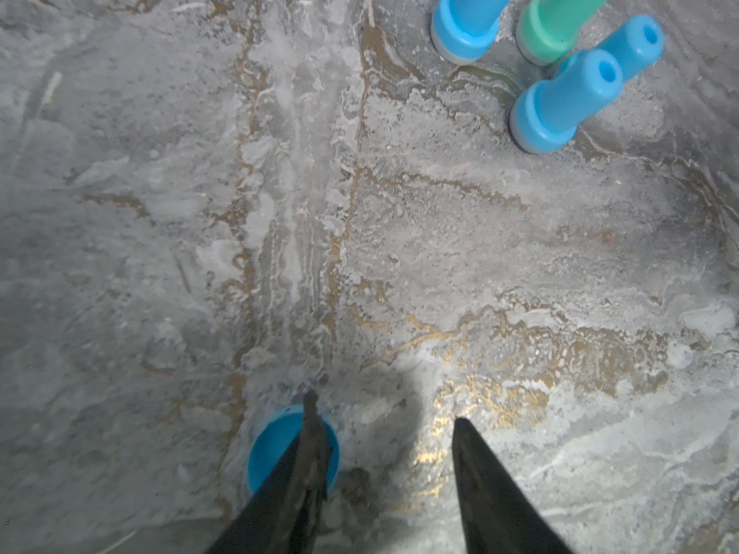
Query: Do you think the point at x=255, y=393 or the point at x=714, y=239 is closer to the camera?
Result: point at x=255, y=393
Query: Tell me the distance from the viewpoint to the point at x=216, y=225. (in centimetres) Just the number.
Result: 9.9
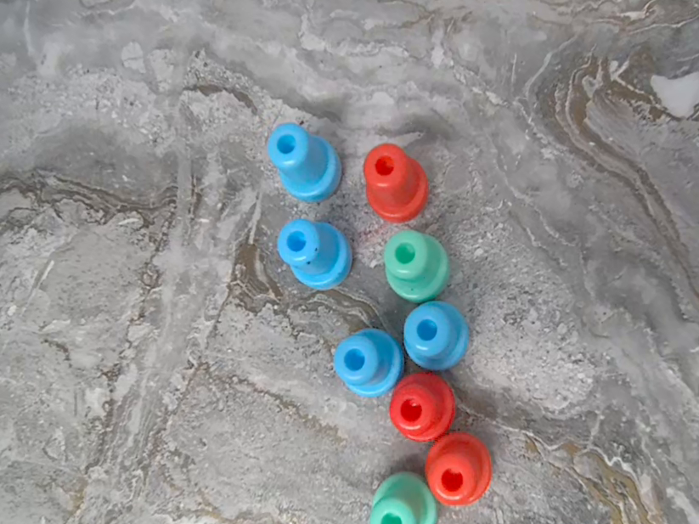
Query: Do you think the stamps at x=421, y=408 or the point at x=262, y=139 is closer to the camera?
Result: stamps at x=421, y=408
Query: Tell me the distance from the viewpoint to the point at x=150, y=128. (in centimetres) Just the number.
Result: 29.6
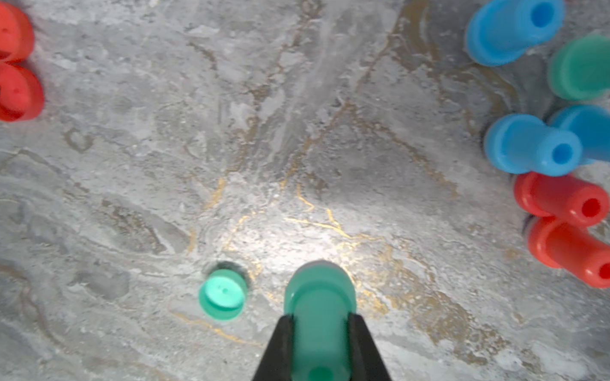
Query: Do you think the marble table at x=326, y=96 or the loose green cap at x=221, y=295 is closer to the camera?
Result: marble table
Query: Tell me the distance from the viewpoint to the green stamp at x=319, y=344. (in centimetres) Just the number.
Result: 8.2
